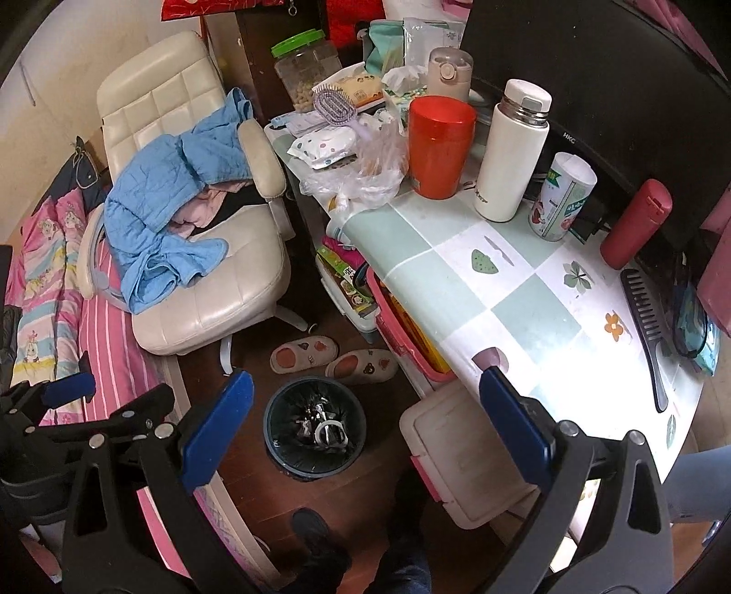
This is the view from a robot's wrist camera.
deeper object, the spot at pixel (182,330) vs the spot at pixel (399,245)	the spot at pixel (182,330)
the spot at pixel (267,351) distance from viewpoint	103.6 centimetres
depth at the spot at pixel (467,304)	30.6 centimetres
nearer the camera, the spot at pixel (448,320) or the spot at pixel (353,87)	the spot at pixel (448,320)
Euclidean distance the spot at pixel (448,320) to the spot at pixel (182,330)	61.9 centimetres
